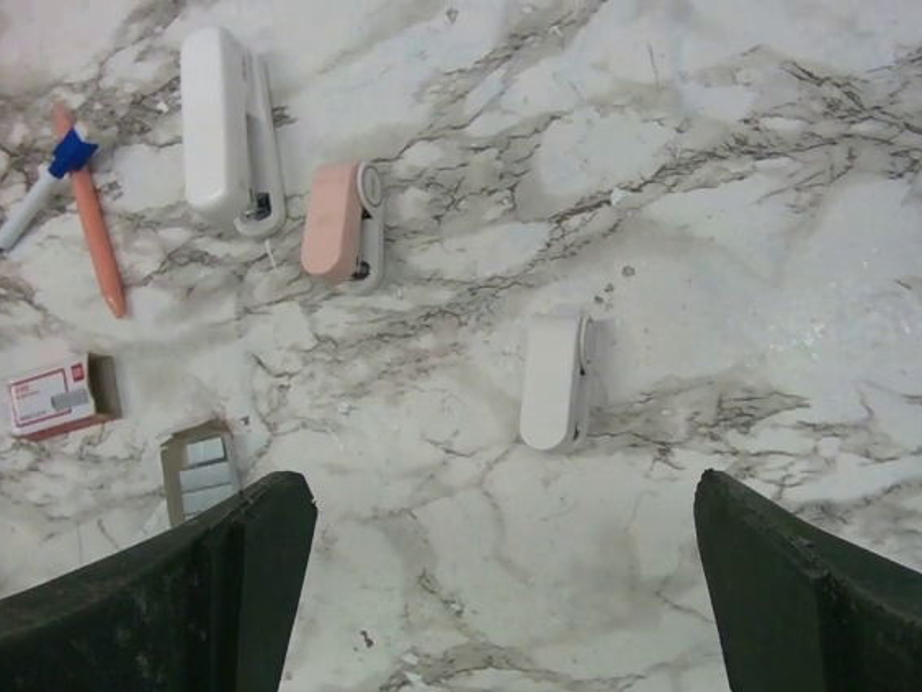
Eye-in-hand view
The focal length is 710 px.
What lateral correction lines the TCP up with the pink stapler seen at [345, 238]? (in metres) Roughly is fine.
0.08 metres left
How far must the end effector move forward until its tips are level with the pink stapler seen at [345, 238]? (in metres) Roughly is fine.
0.20 metres
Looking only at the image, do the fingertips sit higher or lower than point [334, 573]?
higher
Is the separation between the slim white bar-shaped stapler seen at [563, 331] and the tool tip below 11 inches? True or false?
true
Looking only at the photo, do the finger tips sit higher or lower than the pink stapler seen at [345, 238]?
lower
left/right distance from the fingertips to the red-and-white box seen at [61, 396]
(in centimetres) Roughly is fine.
27 centimetres left
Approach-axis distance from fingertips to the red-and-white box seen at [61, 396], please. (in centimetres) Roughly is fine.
18 centimetres
